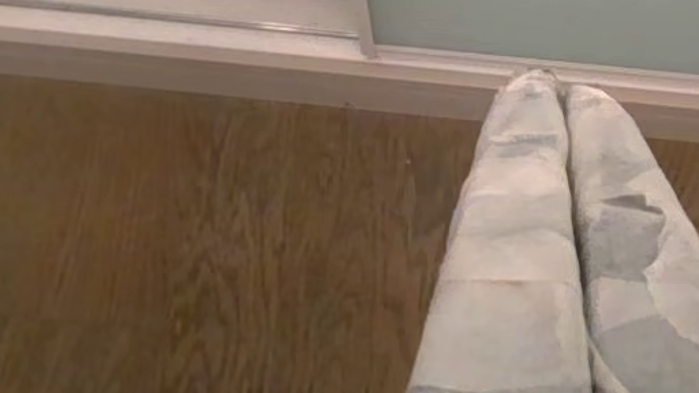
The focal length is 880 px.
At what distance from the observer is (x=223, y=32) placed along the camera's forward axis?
0.783 metres

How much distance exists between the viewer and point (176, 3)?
31.29 inches

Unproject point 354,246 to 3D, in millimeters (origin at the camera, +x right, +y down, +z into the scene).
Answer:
(7, 43, 768)

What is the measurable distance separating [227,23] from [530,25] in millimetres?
272

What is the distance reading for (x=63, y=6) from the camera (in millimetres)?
806

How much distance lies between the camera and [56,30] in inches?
31.42

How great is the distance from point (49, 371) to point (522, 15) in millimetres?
473

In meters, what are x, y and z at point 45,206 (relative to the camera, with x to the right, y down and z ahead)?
(-0.261, 0.008, 0.810)

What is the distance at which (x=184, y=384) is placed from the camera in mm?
736

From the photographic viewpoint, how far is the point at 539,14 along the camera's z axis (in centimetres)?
65.5

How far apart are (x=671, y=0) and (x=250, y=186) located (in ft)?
1.300

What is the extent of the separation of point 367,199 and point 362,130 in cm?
7.0

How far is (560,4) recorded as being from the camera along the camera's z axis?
63.9 cm

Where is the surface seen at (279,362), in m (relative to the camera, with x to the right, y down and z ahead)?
(-0.054, 0.135, 0.735)

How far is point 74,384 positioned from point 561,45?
0.477m

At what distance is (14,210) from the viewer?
2.662ft

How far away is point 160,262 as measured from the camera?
0.778 m
